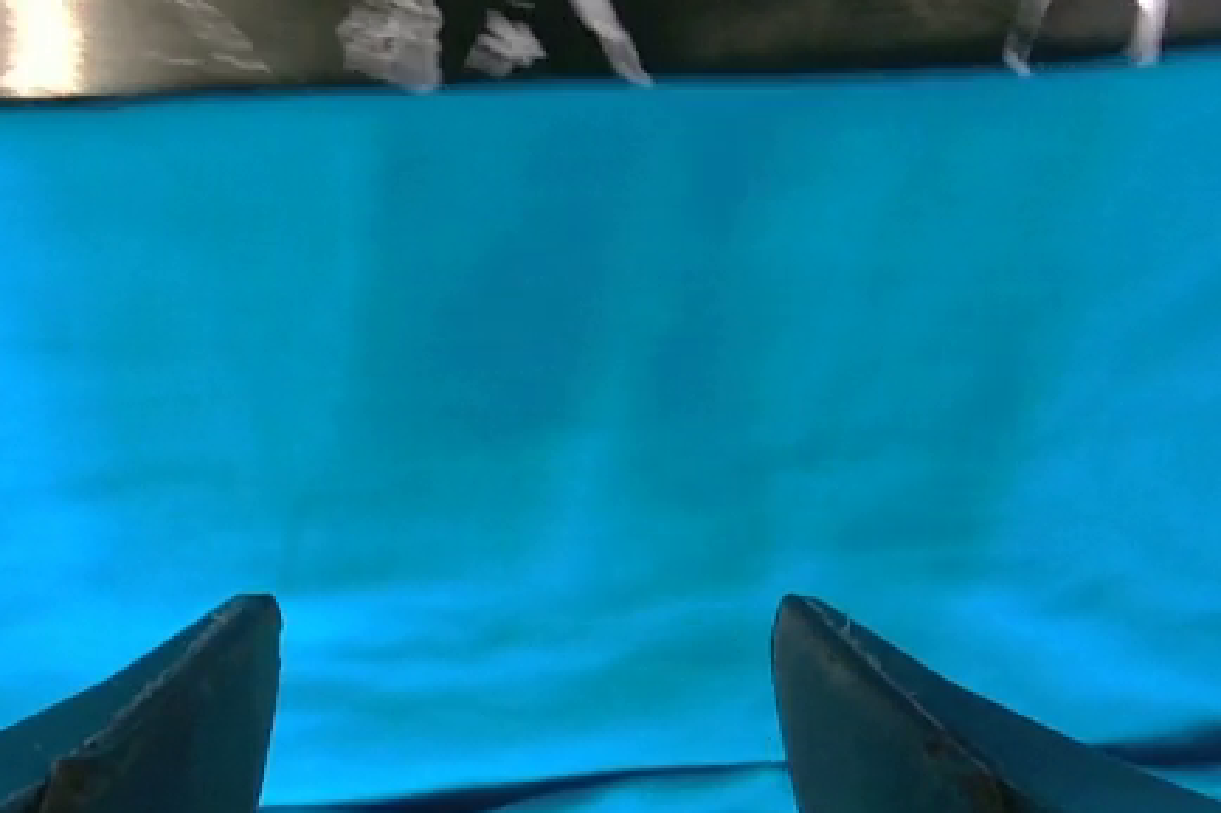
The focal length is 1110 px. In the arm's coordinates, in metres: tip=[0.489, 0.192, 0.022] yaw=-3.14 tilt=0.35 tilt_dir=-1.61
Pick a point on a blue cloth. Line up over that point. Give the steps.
Blue cloth: pixel (1033, 369)
Spot straight below the gripper: (520, 568)
Error right in the picture ≈ 0.068 m
Error up in the picture ≈ 0.031 m
Picture right, in the arm's axes = (cos(yaw), sin(yaw)) = (cos(-3.14), sin(-3.14)) = (-1.000, -0.002)
Picture up, in the arm's axes = (-sin(yaw), cos(yaw)) = (0.002, -1.000)
Move = error right × picture right + error up × picture up = 0.068 × (-1.000, -0.002) + 0.031 × (0.002, -1.000) = (-0.068, -0.031) m
New position = tip + move = (0.489, 0.192) + (-0.068, -0.031) = (0.421, 0.161) m
Distance to move = √((-0.068)² + (-0.031)²) = 0.075 m
Lined up to begin with (within 0.02 m)? 0.075 ≥ 0.02, so no
